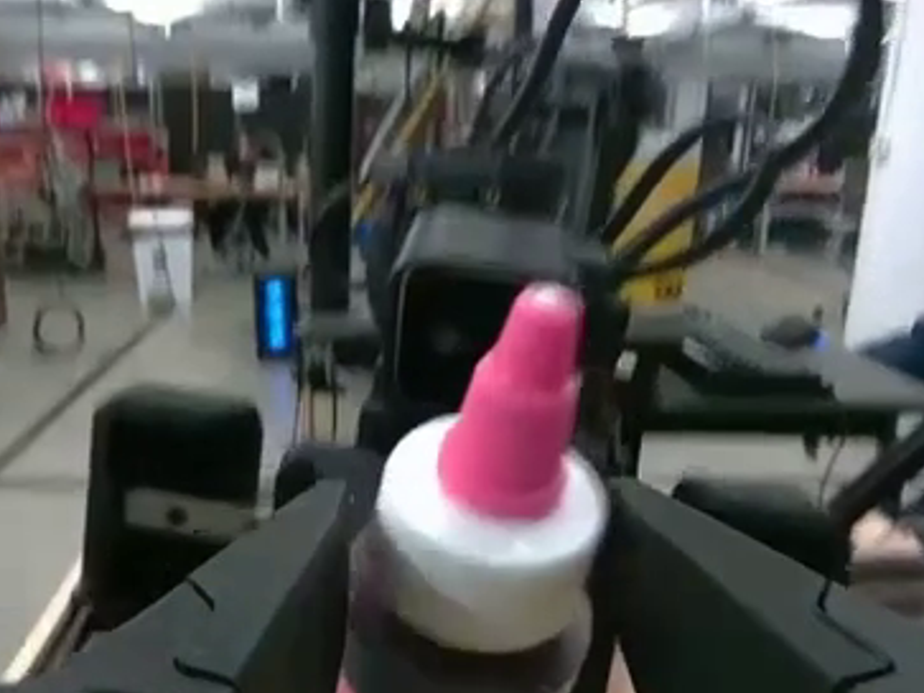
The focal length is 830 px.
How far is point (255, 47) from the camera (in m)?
5.07
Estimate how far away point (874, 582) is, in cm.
66.5
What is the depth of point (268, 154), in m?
5.33
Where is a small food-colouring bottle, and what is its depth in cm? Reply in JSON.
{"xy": [474, 551], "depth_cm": 9.1}
